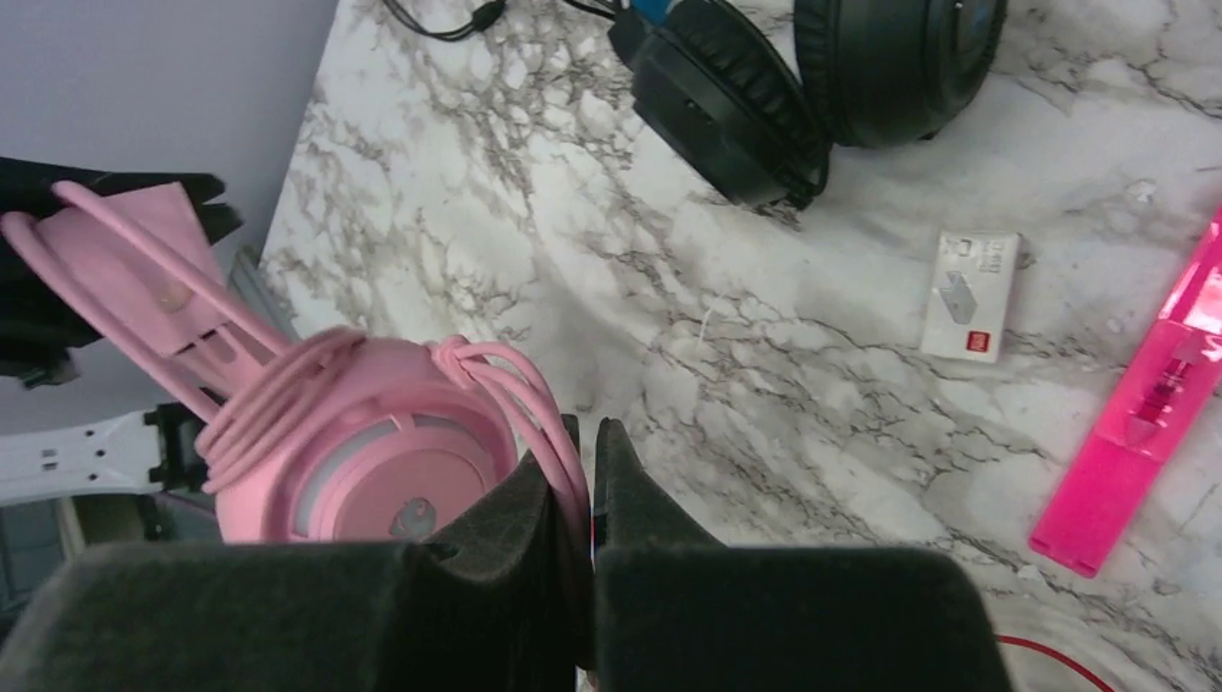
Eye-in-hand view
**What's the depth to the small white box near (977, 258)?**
26.4 centimetres.

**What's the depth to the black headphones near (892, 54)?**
21.9 centimetres.

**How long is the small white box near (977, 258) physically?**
5.3 centimetres.

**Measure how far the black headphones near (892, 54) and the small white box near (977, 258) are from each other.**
9.7 centimetres.

